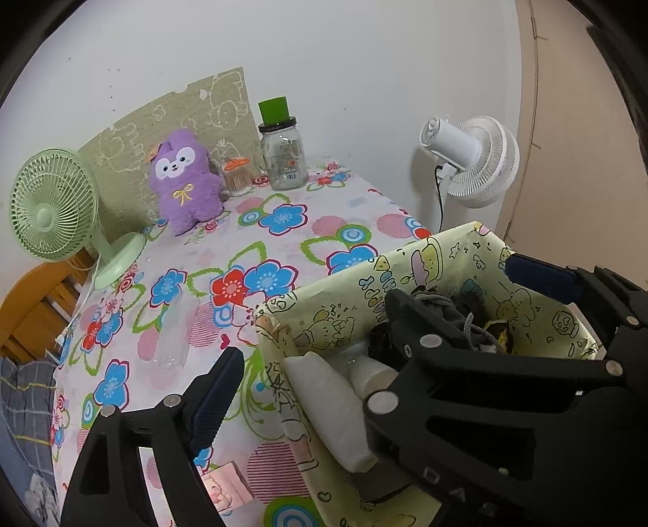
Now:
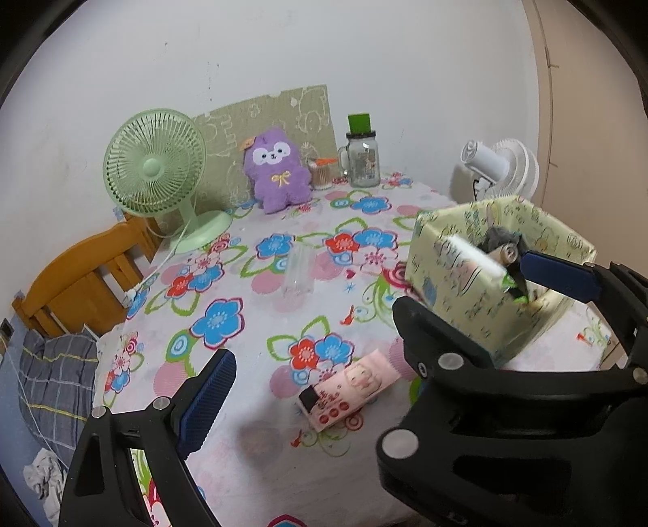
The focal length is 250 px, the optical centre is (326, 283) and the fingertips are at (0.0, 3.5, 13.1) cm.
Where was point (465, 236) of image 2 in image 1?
[364, 312]
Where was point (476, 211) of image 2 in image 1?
[387, 270]
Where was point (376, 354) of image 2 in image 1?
[230, 468]
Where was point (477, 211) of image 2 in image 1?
[388, 271]
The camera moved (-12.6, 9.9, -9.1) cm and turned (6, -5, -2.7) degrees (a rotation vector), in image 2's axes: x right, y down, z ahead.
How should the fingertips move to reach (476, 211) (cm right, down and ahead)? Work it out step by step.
Same point in image 1: (387, 270)
Lens distortion: too large to triangulate
Depth by eye ≈ 25.6 cm
Right of the camera ≈ 18.4 cm
Down from the camera ≈ -8.8 cm
From the fingertips = (right, down, depth) - fingertips = (18.4, -8.8, 25.6) - (0.0, 3.5, 13.1) = (18.4, -12.3, 12.5) cm
Would the fingertips close on that exact spot? no
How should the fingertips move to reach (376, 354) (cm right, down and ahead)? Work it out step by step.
Same point in image 1: (230, 468)
Lens distortion: too large to triangulate
Depth by eye ≈ 23.8 cm
Right of the camera ≈ 4.9 cm
Down from the camera ≈ 7.1 cm
From the fingertips = (right, down, depth) - fingertips = (4.9, 7.1, 23.8) - (0.0, 3.5, 13.1) = (4.9, 3.6, 10.7) cm
Would the fingertips close on that exact spot? no
